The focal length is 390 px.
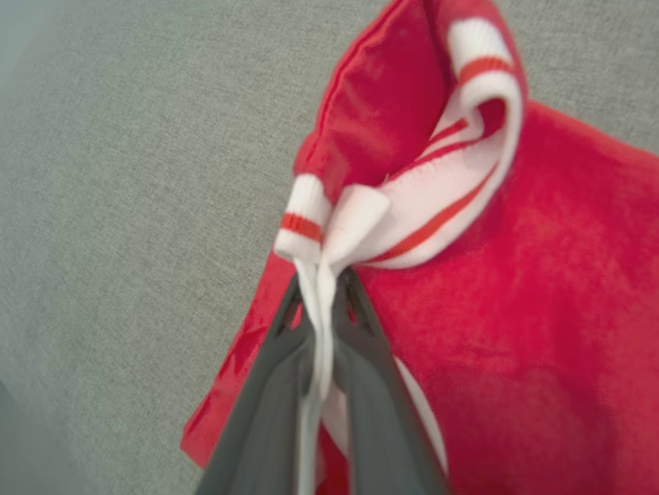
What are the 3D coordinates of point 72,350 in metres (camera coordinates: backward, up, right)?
(-0.209, -0.058, -0.143)

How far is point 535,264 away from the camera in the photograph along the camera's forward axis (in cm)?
11.9

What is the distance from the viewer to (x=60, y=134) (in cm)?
26.5

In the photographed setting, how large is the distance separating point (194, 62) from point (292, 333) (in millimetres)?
209

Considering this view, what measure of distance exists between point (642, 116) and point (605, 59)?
0.027 meters

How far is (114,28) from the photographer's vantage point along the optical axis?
0.281 meters

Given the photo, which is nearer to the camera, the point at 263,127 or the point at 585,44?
the point at 585,44

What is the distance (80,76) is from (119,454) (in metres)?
0.261

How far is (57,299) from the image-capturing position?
0.730 feet

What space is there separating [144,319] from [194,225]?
5.3 cm

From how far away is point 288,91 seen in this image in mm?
191

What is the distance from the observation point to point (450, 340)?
11.8 centimetres

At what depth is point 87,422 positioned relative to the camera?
0.198 metres

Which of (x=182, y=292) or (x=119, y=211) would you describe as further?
(x=119, y=211)

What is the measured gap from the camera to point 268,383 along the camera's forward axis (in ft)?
0.217

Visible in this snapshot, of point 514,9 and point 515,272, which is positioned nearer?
point 515,272

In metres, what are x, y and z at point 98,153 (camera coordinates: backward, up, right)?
(-0.238, 0.059, -0.146)
